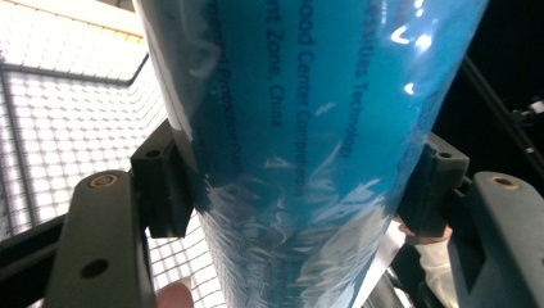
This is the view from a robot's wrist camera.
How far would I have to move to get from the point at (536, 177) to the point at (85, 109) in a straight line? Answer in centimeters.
146.3 centimeters.
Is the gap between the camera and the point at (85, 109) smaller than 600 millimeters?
Yes.
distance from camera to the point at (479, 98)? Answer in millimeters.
1181 millimeters.
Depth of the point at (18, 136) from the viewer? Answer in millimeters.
263 millimeters.
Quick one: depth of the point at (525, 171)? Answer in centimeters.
110.4 centimeters.
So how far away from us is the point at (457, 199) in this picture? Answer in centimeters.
7.8 centimeters.
